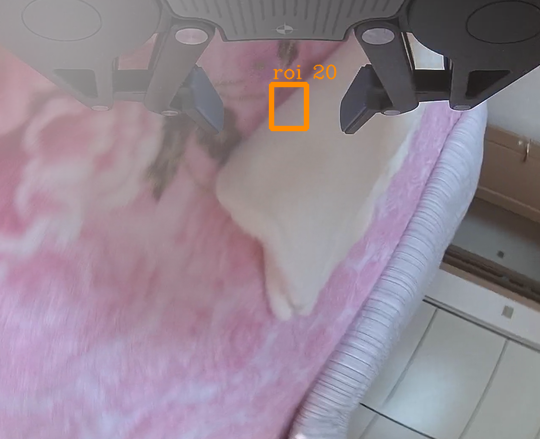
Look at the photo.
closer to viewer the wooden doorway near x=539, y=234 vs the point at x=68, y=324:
The point at x=68, y=324
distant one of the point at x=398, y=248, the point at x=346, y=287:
The point at x=398, y=248
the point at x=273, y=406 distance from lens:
0.58 m
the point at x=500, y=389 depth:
1.57 m
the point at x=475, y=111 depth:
1.01 m
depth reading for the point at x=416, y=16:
0.05 m
